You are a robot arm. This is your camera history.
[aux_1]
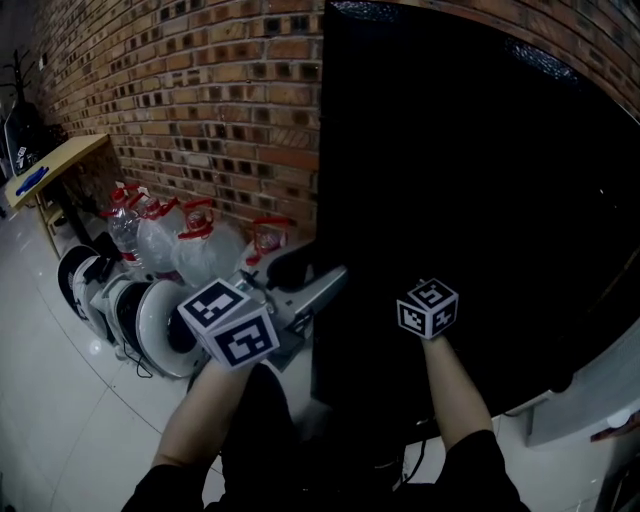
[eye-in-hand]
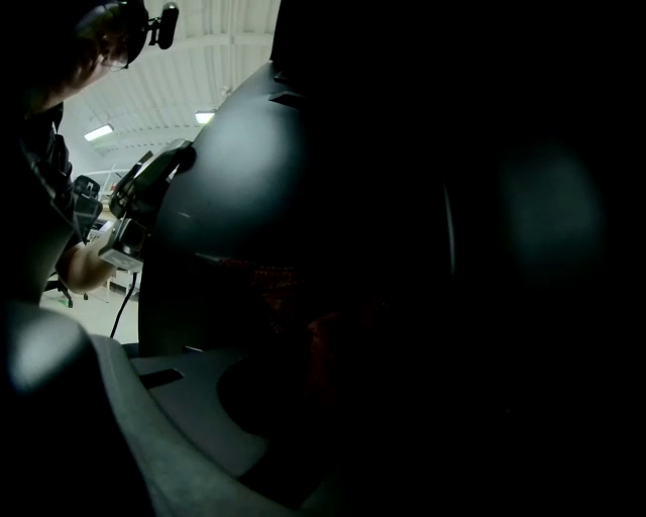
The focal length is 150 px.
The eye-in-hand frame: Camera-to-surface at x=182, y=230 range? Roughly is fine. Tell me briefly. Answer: Its depth is about 9 cm.
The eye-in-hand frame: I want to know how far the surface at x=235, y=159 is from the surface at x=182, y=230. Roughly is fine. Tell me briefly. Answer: Estimated: 7 cm.
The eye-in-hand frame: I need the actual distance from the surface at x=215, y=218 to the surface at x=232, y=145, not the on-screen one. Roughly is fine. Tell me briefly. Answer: Estimated: 7 cm.
